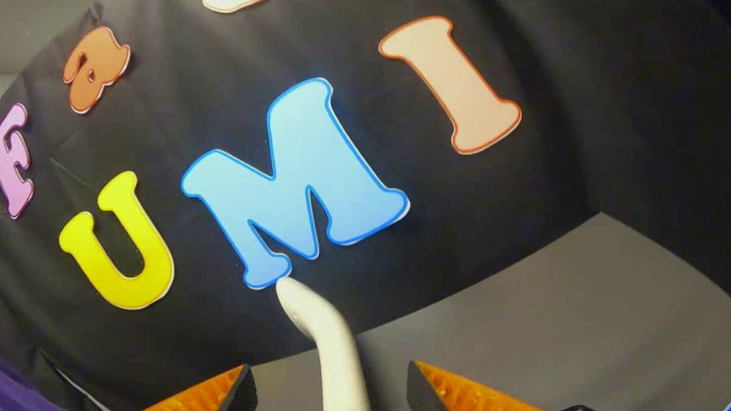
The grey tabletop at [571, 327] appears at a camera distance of 19 cm.
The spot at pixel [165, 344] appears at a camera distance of 58 cm.
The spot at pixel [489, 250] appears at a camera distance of 57 cm.
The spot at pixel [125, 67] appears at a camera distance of 51 cm.
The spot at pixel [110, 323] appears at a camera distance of 55 cm.
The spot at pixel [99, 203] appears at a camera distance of 55 cm.
